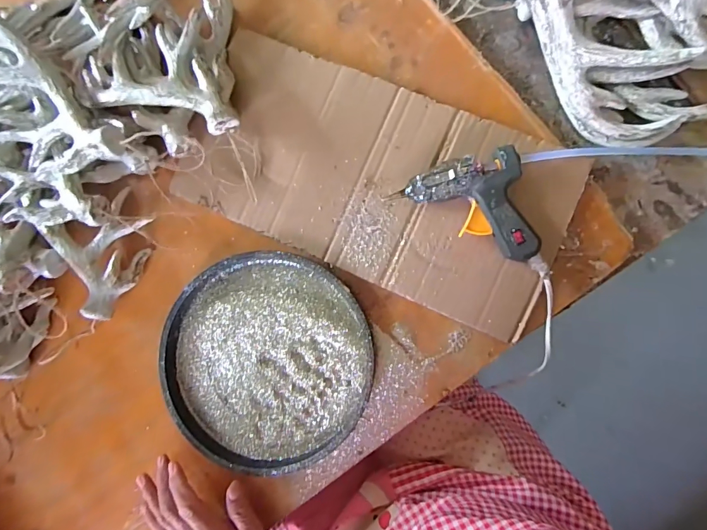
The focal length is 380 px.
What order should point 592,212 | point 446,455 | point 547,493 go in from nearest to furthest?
point 592,212 < point 547,493 < point 446,455

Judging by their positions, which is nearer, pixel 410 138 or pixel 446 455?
pixel 410 138

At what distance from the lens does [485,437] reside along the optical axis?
18.76 inches

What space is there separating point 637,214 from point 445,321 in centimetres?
23.2

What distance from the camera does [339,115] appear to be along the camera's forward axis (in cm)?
42.9

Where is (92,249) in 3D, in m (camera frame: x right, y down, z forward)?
(-0.288, -0.017, 0.424)

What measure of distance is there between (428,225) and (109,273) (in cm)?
35.5

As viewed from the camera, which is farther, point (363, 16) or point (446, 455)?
point (446, 455)

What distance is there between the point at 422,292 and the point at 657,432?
96.9 centimetres

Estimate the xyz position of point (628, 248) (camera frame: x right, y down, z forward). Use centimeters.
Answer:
(28.0, -1.6, 39.1)

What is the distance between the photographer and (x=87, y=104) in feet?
1.41

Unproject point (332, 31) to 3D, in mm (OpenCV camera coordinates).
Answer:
(-24, -269, 443)

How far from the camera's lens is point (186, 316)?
0.44 meters

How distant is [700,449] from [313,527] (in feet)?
3.21

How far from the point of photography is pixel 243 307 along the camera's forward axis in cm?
43.1

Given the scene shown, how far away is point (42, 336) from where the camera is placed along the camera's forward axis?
1.496 ft

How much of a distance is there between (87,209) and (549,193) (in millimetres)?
473

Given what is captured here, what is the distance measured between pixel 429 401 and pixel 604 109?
1.172 feet

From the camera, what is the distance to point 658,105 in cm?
38.5

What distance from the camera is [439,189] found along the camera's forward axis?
38.2cm

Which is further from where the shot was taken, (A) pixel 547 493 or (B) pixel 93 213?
(A) pixel 547 493

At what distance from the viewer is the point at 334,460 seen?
0.42 metres

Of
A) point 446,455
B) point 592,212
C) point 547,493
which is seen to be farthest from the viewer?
point 446,455
